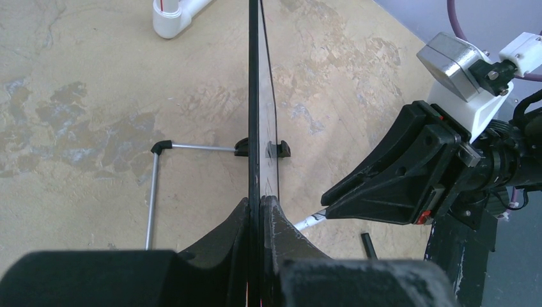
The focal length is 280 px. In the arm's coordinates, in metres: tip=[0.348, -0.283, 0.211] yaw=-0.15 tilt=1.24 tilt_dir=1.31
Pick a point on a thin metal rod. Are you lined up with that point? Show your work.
Thin metal rod: at (156, 157)
Going straight down, the gripper lands at: (216, 235)
Offset right in the picture ≈ -0.078 m
Offset up in the picture ≈ 0.085 m
Picture right, in the arm's axes = (cos(yaw), sin(yaw)) = (cos(-0.15), sin(-0.15)) = (0.989, -0.149)
Picture up, in the arm's axes = (-sin(yaw), cos(yaw)) = (0.149, 0.989)
Move = offset right × picture right + offset up × picture up = -0.078 × (0.989, -0.149) + 0.085 × (0.149, 0.989) = (-0.064, 0.096) m
New position = tip + move = (0.348, -0.283) + (-0.064, 0.096) = (0.284, -0.187) m
Distance to move = √((-0.064)² + 0.096²) = 0.115 m
Lined up (within 0.02 m)? 0.115 ≥ 0.02, so no
